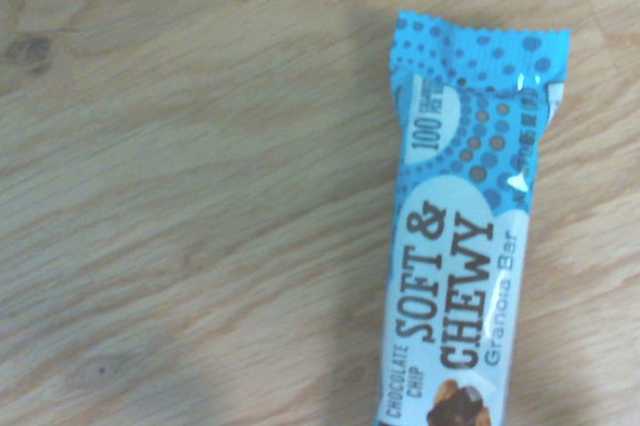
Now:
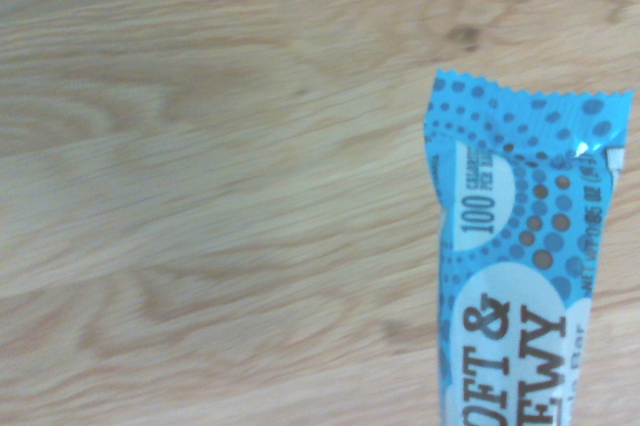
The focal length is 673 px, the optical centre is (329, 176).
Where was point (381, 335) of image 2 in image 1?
out of view
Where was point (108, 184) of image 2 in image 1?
out of view
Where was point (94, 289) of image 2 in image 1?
out of view
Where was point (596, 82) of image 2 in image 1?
[225, 95]
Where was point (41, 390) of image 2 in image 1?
out of view
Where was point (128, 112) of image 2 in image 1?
out of view
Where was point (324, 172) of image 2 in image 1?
out of view
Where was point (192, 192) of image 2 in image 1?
out of view
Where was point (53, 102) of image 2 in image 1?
out of view
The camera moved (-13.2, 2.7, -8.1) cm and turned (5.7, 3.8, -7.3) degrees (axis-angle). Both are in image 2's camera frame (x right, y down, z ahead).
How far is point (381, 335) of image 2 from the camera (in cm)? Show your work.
In image 1: out of view, so can't triangulate
Depth ≈ 24.1 cm
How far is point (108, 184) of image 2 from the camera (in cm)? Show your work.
In image 1: out of view, so can't triangulate
Depth ≈ 24.5 cm
